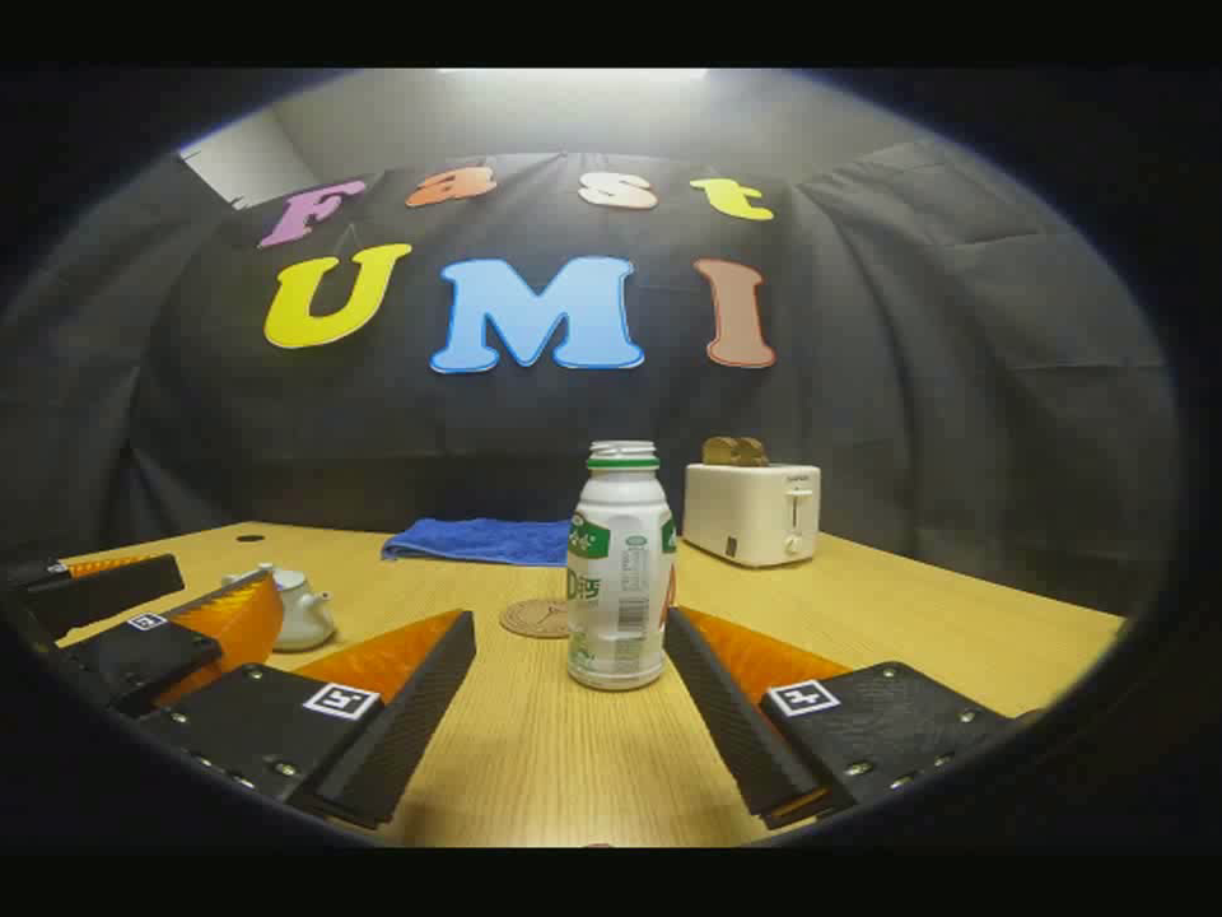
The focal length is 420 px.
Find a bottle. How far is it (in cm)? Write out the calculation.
Pixel: (621, 539)
Edges: (567, 565), (674, 565)
Size in the image = 674 - 567 = 107 px
Physical size ≈ 5.5 cm
Distance = focal length · physical size / size in the image = 420 · 5.5 / 107 = 21.6 cm
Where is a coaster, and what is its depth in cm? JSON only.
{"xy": [536, 619], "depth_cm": 34.2}
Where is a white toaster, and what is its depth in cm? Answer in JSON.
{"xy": [751, 504], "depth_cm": 45.0}
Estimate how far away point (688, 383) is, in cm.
67.2
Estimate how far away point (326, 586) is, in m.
0.41
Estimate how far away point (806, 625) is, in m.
0.29
